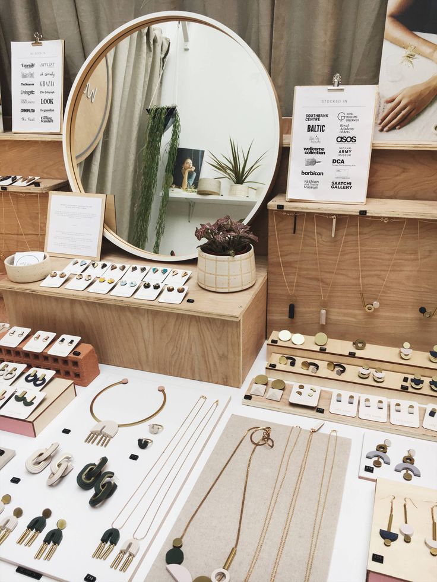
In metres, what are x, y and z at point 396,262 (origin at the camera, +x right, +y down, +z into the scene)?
(0.58, -0.09, 1.55)

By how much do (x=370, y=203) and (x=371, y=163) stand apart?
0.16 m

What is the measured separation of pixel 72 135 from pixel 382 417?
157cm

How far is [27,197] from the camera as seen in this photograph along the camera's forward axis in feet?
6.54

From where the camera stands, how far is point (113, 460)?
1.30m

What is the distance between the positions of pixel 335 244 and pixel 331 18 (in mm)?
786

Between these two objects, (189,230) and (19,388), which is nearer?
(19,388)

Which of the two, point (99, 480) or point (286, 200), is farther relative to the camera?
point (286, 200)

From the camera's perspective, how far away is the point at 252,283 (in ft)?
5.37

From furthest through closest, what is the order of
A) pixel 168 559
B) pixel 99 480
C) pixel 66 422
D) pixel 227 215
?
pixel 227 215
pixel 66 422
pixel 99 480
pixel 168 559

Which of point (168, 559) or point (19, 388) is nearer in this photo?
point (168, 559)

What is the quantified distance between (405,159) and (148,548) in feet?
4.54

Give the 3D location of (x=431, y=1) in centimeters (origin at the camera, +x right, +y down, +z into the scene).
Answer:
(66, -90, 147)

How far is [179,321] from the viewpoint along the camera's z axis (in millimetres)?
1568

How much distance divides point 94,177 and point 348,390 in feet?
4.22

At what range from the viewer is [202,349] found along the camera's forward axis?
1.58 metres

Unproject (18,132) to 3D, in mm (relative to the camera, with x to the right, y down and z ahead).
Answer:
(-861, -681, 2045)

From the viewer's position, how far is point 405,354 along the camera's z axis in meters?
1.55

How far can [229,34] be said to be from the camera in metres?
1.64

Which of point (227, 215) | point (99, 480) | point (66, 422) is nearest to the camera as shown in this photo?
point (99, 480)

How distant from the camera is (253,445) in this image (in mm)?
1327

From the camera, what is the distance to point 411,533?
102 cm

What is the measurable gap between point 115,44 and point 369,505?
178 centimetres
